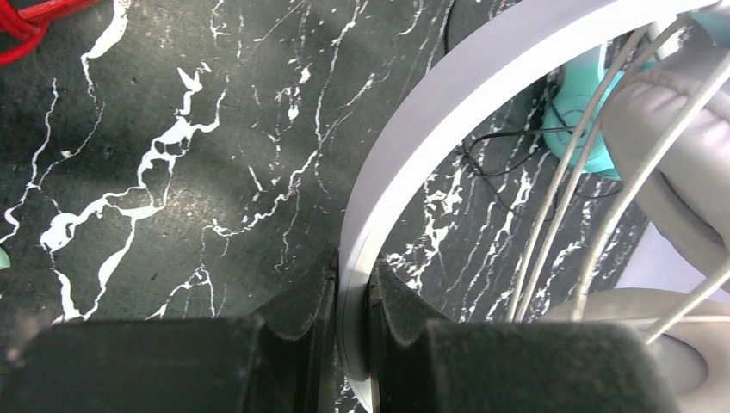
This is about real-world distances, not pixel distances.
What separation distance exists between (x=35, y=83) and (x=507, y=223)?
37.4 cm

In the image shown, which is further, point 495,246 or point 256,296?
point 495,246

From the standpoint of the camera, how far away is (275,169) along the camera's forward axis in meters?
0.225

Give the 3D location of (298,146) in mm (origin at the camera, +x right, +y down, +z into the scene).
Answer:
(-37, -39, 228)

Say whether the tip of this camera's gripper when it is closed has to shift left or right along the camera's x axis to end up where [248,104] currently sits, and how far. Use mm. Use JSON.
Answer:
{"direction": "left", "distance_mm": 58}

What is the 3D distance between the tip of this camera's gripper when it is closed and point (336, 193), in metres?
0.110

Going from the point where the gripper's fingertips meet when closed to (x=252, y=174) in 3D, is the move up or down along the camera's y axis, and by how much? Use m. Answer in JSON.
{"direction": "up", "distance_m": 0.039}

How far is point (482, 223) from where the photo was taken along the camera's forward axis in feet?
1.176

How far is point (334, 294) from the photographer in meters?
0.101

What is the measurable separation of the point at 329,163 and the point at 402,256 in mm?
113

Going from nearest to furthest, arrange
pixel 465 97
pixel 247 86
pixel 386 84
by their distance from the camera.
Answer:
1. pixel 465 97
2. pixel 247 86
3. pixel 386 84

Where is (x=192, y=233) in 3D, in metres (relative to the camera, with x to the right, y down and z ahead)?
(-0.094, 0.013, 0.210)

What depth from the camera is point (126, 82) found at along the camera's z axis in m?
0.170

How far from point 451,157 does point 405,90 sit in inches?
3.03

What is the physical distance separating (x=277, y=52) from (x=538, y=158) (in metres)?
0.286

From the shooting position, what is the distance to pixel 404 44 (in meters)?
0.244

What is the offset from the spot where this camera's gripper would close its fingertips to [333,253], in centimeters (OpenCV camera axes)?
(-0.6, -0.2, -1.8)

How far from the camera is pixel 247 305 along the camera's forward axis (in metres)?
0.246

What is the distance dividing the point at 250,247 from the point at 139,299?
0.219 feet

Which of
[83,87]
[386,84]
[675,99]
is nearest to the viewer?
[675,99]

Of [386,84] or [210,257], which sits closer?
[210,257]

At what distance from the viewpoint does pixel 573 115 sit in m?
0.317

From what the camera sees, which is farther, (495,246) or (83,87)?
(495,246)

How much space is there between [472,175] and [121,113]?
26.1cm

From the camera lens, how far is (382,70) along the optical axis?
0.242 m

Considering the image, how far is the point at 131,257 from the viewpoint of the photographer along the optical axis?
0.646 ft

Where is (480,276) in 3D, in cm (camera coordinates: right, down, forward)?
(12.8, 7.0, 38.9)
